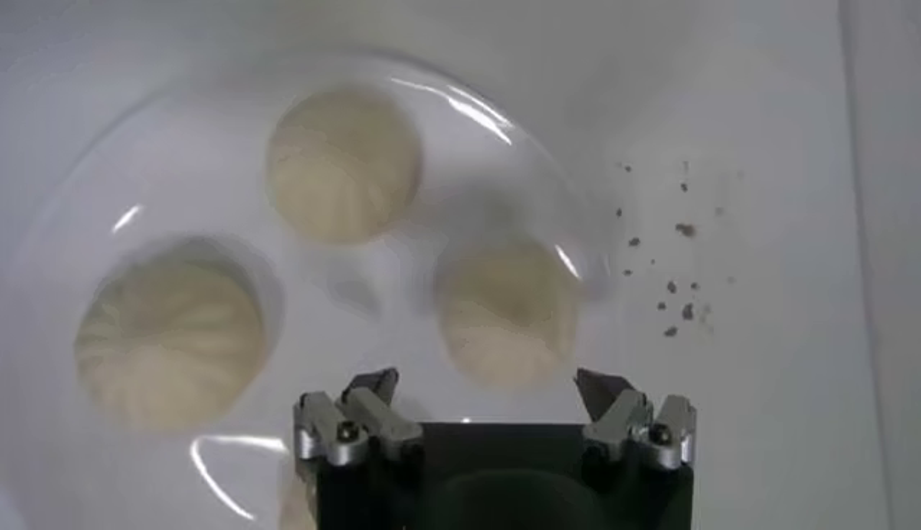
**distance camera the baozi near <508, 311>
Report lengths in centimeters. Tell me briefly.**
The estimated depth of the baozi near <508, 311> from the camera is 28.4 centimeters.

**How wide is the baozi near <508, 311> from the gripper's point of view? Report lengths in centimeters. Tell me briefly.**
A gripper closing on the baozi near <508, 311> needs an opening of about 8.6 centimeters.

